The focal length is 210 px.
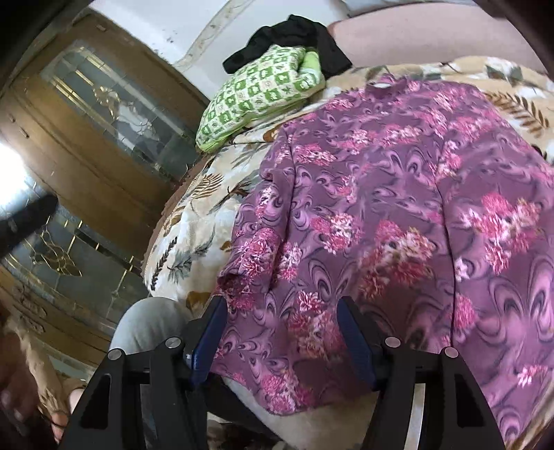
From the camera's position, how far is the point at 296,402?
0.454 feet

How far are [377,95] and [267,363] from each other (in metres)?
0.458

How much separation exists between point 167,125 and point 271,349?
4.070 ft

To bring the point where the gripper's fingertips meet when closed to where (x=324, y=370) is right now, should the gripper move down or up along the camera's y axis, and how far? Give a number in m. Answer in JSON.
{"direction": "down", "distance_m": 0.057}

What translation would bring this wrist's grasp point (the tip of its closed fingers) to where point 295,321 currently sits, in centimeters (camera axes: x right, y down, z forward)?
(1.4, 3.1, 5.3)

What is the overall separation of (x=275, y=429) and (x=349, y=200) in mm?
272

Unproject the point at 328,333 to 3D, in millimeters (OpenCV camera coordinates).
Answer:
(37, 65, 146)

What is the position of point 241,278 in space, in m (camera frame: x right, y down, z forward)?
(-0.042, 0.038, 0.243)

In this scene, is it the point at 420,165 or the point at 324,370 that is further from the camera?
the point at 420,165

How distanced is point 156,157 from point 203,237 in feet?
2.878

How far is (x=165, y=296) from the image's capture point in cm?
43.0

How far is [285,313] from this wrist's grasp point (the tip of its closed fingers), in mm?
87

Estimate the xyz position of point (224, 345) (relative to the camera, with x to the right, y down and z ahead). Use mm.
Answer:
(-67, 123, 237)

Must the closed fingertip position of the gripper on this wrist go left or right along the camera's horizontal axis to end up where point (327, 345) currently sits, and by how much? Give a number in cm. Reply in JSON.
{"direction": "right", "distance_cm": 3.5}

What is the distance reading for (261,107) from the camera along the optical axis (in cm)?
52.1

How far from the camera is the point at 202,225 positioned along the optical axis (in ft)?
1.459

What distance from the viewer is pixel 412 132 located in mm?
188

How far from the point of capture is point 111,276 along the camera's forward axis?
889 millimetres

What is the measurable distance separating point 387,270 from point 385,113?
32.2 centimetres

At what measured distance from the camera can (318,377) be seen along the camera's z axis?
138mm

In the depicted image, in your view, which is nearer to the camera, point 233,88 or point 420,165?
point 420,165

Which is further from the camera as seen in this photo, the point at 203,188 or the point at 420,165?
the point at 203,188

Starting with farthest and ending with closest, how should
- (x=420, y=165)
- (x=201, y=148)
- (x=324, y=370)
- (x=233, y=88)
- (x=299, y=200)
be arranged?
(x=201, y=148), (x=233, y=88), (x=299, y=200), (x=420, y=165), (x=324, y=370)

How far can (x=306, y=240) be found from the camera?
8.46 inches

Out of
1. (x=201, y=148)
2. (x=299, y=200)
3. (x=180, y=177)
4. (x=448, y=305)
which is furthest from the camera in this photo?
(x=180, y=177)

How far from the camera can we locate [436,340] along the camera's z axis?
9.7cm
